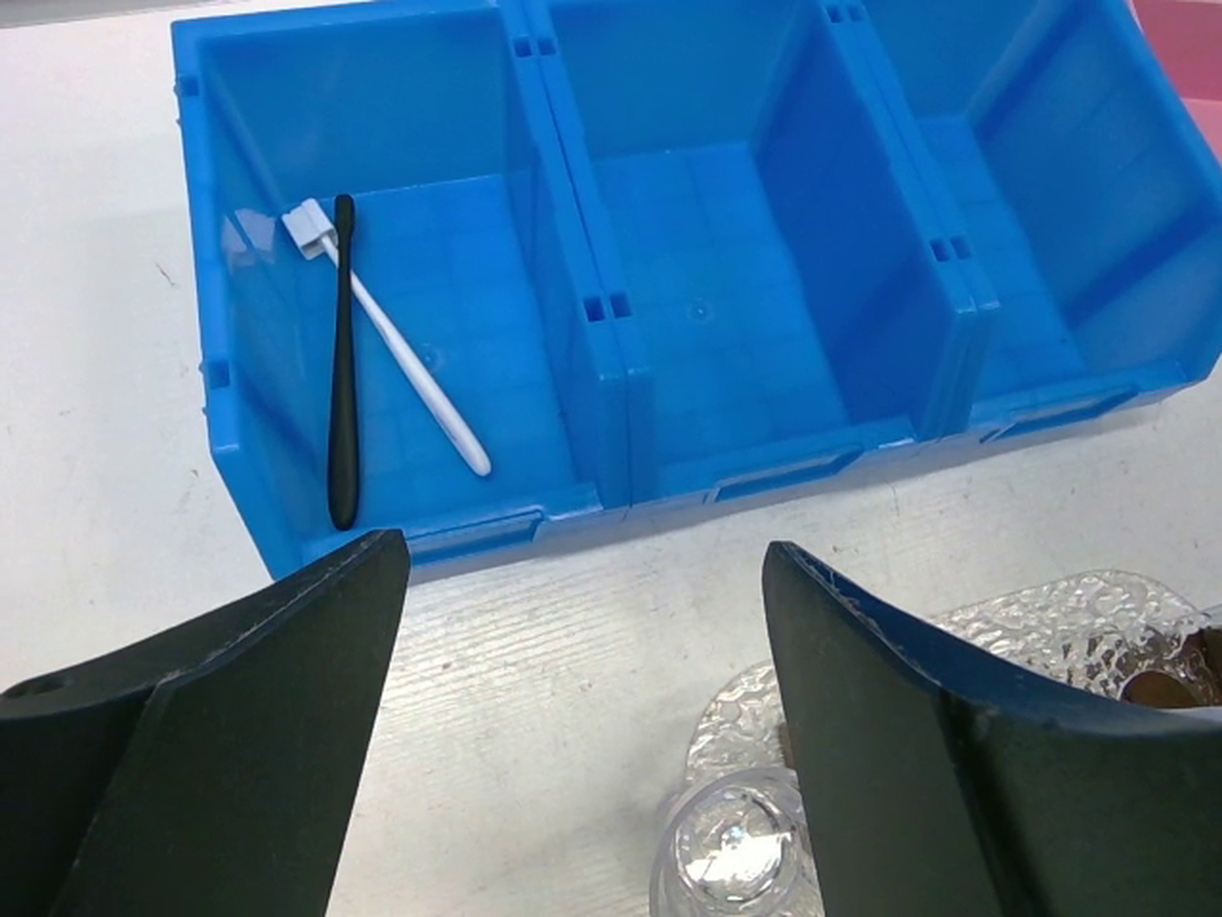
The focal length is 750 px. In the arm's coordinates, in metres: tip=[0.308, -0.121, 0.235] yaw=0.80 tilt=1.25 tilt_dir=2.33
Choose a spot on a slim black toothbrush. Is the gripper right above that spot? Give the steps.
Slim black toothbrush: at (346, 438)
Where the gripper would land: (552, 669)
Gap right in the picture ≈ -0.105 m
Gap up in the picture ≈ 0.107 m
Picture right, in the arm's axes = (cos(yaw), sin(yaw)) = (cos(0.80), sin(0.80)) = (0.697, 0.717)
Picture up, in the arm's axes = (-sin(yaw), cos(yaw)) = (-0.717, 0.697)
Move = gap right × picture right + gap up × picture up = -0.105 × (0.697, 0.717) + 0.107 × (-0.717, 0.697) = (-0.150, -0.001) m
Target = tip + move = (0.308, -0.121) + (-0.150, -0.001) = (0.158, -0.122) m
Distance to move = √((-0.150)² + (-0.001)²) = 0.150 m
Lined up (within 0.02 m)? 0.150 ≥ 0.02, so no
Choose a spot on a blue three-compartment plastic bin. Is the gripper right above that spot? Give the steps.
Blue three-compartment plastic bin: at (707, 249)
Where the gripper would land: (552, 669)
Gap right in the picture ≈ 0.081 m
Gap up in the picture ≈ 0.236 m
Picture right, in the arm's axes = (cos(yaw), sin(yaw)) = (cos(0.80), sin(0.80)) = (0.697, 0.717)
Picture up, in the arm's axes = (-sin(yaw), cos(yaw)) = (-0.717, 0.697)
Move = gap right × picture right + gap up × picture up = 0.081 × (0.697, 0.717) + 0.236 × (-0.717, 0.697) = (-0.113, 0.223) m
Target = tip + move = (0.308, -0.121) + (-0.113, 0.223) = (0.195, 0.102) m
Distance to move = √((-0.113)² + 0.223²) = 0.250 m
Lined up (within 0.02 m)? 0.250 ≥ 0.02, so no
